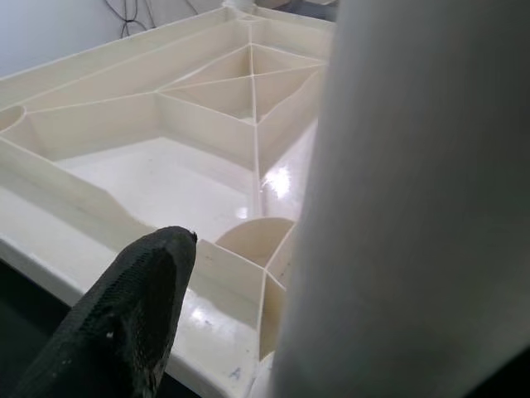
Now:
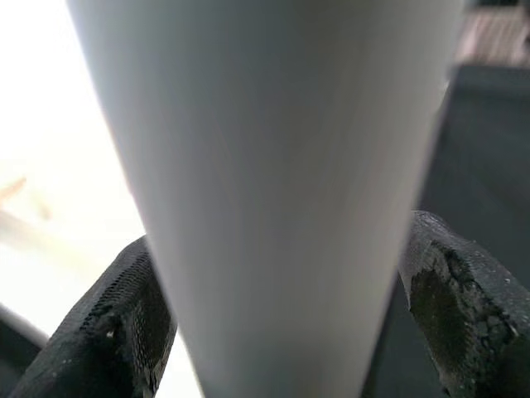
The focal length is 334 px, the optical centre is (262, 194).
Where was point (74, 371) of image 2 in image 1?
on the gripper
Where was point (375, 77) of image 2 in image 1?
out of view
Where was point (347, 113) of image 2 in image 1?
out of view
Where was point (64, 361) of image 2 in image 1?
on the gripper
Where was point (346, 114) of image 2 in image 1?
out of view
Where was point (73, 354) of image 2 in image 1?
on the gripper
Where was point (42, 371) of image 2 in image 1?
on the gripper
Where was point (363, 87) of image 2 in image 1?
out of view
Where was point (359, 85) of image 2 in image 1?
out of view
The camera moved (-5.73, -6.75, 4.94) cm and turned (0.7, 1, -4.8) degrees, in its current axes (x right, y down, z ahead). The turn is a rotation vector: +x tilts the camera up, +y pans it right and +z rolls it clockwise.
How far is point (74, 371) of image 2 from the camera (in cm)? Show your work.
Same point in image 1: it moves with the camera, so can't triangulate
Depth by eye ≈ 5.5 cm
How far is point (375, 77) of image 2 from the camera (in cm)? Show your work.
Same point in image 1: out of view, so can't triangulate
Depth by eye ≈ 5.3 cm
